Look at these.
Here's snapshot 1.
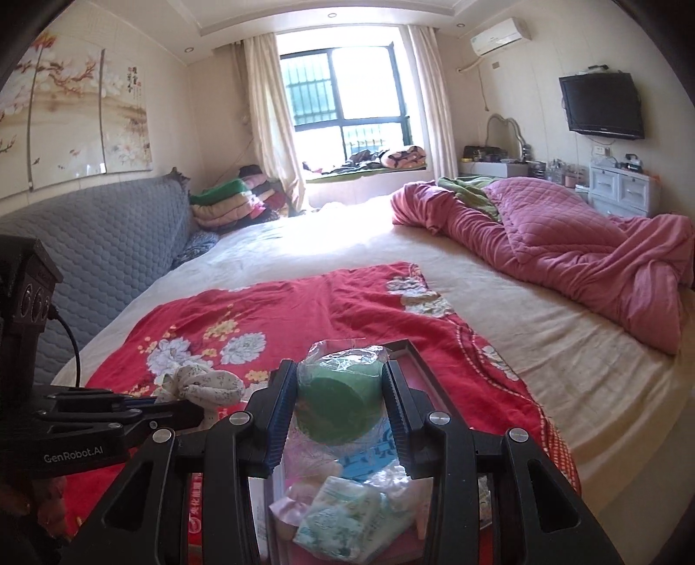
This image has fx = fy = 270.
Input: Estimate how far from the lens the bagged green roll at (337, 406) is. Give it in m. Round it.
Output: It's about 0.1 metres away.
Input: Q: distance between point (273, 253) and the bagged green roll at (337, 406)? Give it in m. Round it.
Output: I get 1.1 metres.
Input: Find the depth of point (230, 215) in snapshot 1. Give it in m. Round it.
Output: Its depth is about 1.8 metres.
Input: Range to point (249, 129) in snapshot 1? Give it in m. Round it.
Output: About 2.4 metres from the camera.
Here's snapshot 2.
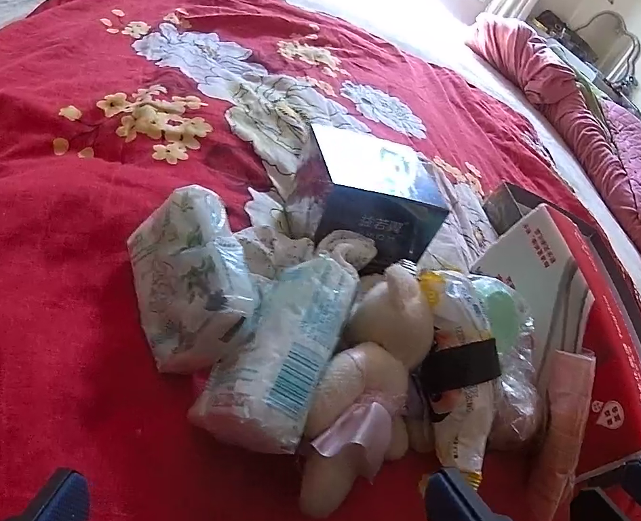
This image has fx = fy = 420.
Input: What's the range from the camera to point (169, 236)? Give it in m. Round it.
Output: Somewhere near 0.2 metres.
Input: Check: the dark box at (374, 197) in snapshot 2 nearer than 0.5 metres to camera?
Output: yes
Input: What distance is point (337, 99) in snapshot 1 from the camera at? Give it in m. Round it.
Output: Estimated at 2.9 metres.
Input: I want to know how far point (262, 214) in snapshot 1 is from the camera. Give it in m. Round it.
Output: Around 2.0 metres.
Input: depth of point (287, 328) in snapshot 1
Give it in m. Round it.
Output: Somewhere near 0.6 metres.
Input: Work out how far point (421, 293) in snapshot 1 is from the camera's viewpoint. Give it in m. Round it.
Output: Close to 0.6 metres.
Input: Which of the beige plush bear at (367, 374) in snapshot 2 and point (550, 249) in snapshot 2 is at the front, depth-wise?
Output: Looks like the beige plush bear at (367, 374) in snapshot 2.
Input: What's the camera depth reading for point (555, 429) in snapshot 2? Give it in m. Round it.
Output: I'd estimate 0.2 metres.
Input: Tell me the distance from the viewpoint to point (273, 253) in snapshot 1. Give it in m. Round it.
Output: I'd estimate 1.1 metres.
